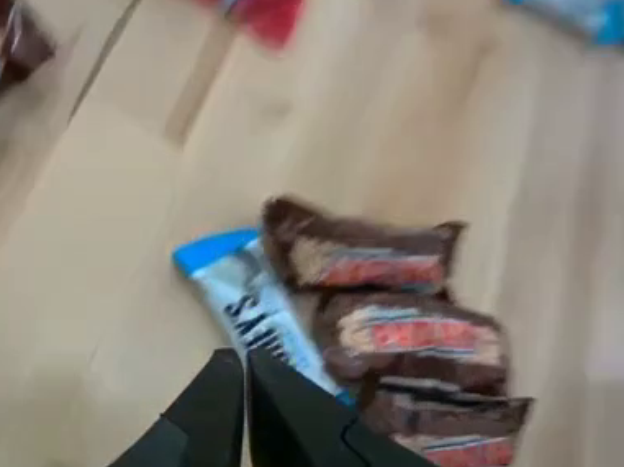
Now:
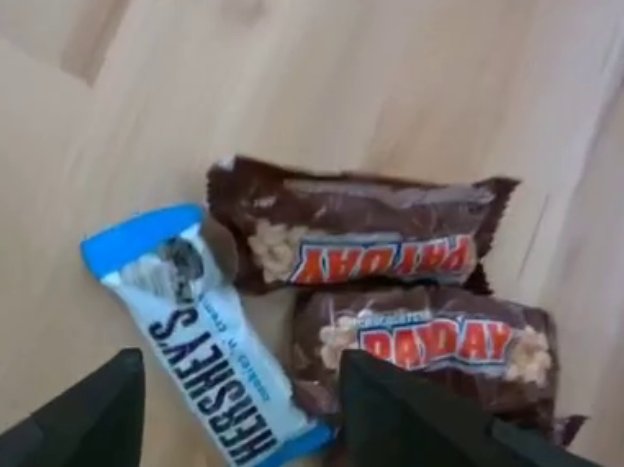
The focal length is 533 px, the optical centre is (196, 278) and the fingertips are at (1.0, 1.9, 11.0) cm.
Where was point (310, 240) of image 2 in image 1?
[333, 250]
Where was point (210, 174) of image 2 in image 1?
[262, 209]
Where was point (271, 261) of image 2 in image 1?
[306, 267]
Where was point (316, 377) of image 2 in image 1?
[339, 353]
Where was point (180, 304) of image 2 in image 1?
[247, 291]
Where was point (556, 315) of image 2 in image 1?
[503, 319]
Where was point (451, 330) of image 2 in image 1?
[429, 326]
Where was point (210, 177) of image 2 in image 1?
[262, 211]
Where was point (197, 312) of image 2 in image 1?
[258, 298]
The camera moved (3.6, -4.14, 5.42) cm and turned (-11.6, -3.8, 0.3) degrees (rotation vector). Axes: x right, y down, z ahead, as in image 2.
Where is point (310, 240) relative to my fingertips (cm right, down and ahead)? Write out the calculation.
Match in image 1: (333, 250)
Lens distortion: small
With the camera's turn undone = (333, 250) rotated by (11.6, 3.8, -0.3) degrees = (376, 136)
Disparity in y = 136 − 240 = -104 px
Pixels from centre = 136 − 278 = -142 px
Depth = (focal length × move down − pixels from centre × move ahead) ÷ disparity = (533 × (-4.14) − (-142) × 5.42) ÷ (-104) = (-2206.62 − (-769.64)) ÷ (-104) = -1436.98 ÷ (-104) = 13.8 cm
Right of the camera = (x − centre x) × depth ÷ focal length = (310 − 196) × 13.8 ÷ 533 = 3.0 cm
Down from the camera = (y − centre y) × depth ÷ focal length = (240 − 278) × 13.8 ÷ 533 = -1.0 cm
Offset = (right, down, depth) − fingertips = (3.0, -1.0, 13.8) − (1.0, 1.9, 11.0) = (2.0, -2.9, 2.8) cm
Between the fingers? no
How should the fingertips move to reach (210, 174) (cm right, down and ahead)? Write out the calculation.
Match in image 1: (262, 209)
Lens distortion: small
With the camera's turn undone = (262, 209) rotated by (11.6, 3.8, -0.3) degrees = (302, 93)
Disparity in x = 302 − 210 = 92 px
Pixels from centre = 302 − 196 = 106 px
Depth = (focal length × move right − pixels from centre × move ahead) ÷ disparity = (533 × 3.6 − 106 × 5.42) ÷ 92 = (1918.8 − 574.52) ÷ 92 = 1344.28 ÷ 92 = 14.6 cm
Right of the camera = (x − centre x) × depth ÷ focal length = (210 − 196) × 14.6 ÷ 533 = 0.4 cm
Down from the camera = (y − centre y) × depth ÷ focal length = (174 − 278) × 14.6 ÷ 533 = -2.8 cm
Offset = (right, down, depth) − fingertips = (0.4, -2.8, 14.6) − (1.0, 1.9, 11.0) = (-0.6, -4.7, 3.6) cm
Between the fingers? no
